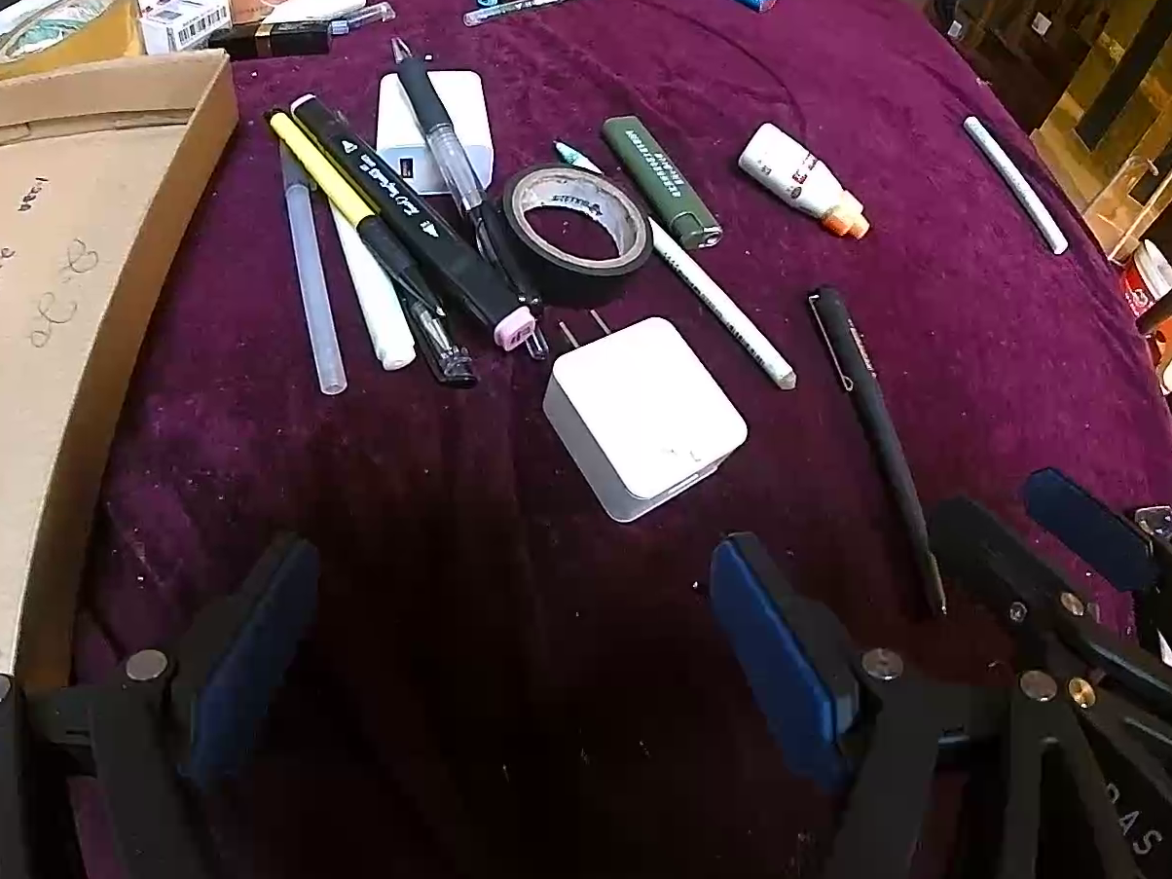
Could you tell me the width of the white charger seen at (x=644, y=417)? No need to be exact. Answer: 5 cm
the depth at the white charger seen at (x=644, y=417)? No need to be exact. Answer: 17 cm
